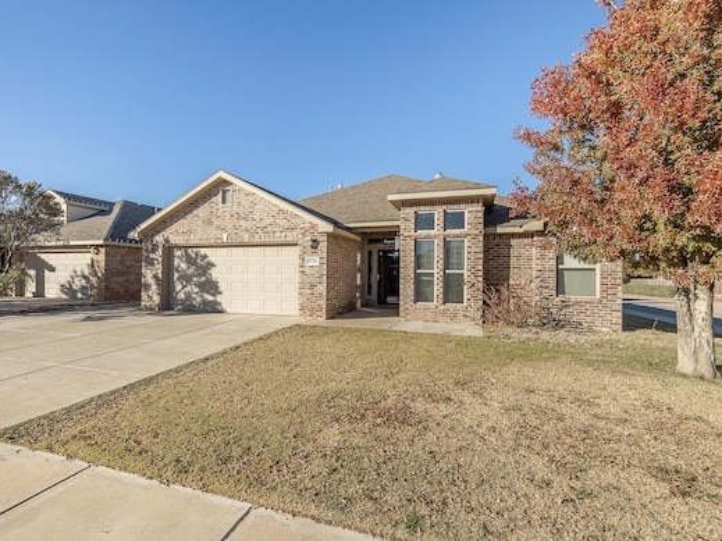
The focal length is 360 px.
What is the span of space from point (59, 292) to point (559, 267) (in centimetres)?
2141

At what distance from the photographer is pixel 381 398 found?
15.4ft

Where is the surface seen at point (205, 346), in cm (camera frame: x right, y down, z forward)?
(-326, 161, 767)

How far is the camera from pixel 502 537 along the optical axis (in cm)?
227

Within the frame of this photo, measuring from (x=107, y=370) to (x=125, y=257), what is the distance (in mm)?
13535

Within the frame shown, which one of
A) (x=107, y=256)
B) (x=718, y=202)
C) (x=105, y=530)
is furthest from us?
(x=107, y=256)

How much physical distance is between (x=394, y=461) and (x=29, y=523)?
2.61 meters

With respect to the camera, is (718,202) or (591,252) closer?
(718,202)

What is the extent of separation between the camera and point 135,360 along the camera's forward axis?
6.52 m

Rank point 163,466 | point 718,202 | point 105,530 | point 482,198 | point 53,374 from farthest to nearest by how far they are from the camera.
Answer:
point 482,198 → point 53,374 → point 718,202 → point 163,466 → point 105,530

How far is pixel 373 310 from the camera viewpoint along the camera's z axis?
13.8 meters

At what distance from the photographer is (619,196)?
16.7ft

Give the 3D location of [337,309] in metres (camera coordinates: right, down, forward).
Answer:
(-0.78, 1.32, 12.30)

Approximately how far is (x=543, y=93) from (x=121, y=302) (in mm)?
17861

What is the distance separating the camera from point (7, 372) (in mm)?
5822

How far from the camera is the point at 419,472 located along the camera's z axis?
302 cm

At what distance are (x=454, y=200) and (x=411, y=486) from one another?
29.4 ft

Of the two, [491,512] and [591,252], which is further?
[591,252]

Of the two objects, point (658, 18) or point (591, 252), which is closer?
point (658, 18)

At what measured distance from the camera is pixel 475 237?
10.4 m

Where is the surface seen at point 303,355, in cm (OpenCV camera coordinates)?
(-109, 163, 699)

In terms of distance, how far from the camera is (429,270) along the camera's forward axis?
1097 centimetres

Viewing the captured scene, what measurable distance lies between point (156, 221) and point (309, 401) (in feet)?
38.3
